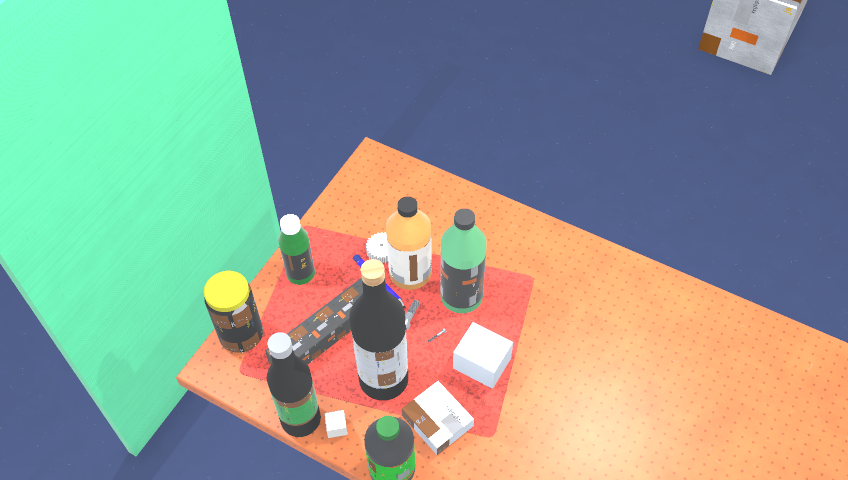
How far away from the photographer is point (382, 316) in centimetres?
125.1

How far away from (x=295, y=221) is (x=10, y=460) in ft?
3.408

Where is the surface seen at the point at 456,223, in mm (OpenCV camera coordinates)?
(46, -23, 1351)

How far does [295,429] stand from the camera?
1.368 metres

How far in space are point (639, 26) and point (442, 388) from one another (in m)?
1.728

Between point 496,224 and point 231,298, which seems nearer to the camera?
point 231,298

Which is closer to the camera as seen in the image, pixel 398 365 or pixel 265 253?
pixel 398 365

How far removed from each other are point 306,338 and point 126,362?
57.5cm

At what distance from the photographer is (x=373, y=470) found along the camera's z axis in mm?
1307

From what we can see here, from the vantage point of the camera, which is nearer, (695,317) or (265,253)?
(695,317)

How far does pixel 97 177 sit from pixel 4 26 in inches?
13.64

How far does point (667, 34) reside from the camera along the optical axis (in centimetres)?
276.1

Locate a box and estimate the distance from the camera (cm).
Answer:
(482, 355), 140.3 cm

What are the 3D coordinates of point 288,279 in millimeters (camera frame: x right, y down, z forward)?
(-221, 64, 1545)

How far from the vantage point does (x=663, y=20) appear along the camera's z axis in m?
2.796

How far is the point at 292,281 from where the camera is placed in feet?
5.048

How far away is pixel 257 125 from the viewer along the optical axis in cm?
257.7

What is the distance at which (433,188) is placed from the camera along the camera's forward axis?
5.426 ft
